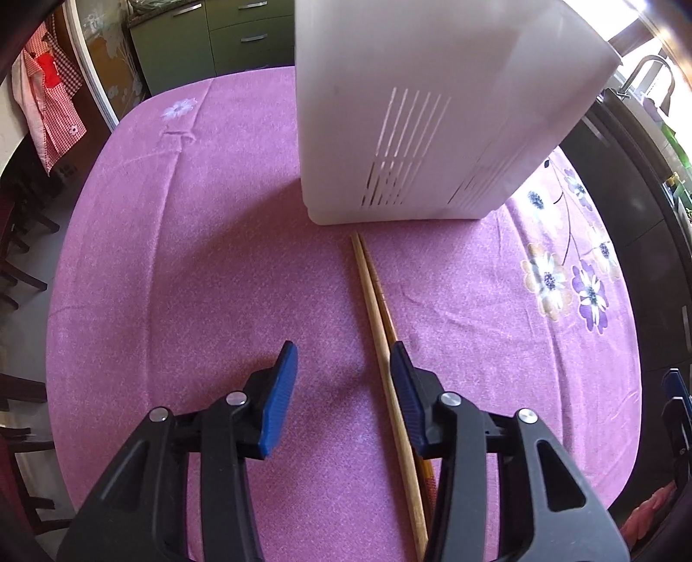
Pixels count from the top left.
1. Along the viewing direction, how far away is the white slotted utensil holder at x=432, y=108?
Approximately 8.0 centimeters.
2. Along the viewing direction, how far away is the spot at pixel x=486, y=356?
Approximately 14.0 centimeters.
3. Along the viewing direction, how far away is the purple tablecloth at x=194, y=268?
Approximately 14.2 centimeters.
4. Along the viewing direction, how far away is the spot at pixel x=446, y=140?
Approximately 9.8 centimeters.
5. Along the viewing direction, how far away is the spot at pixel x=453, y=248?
Approximately 16.4 centimeters.
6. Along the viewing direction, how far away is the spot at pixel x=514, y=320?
Approximately 15.0 centimeters.
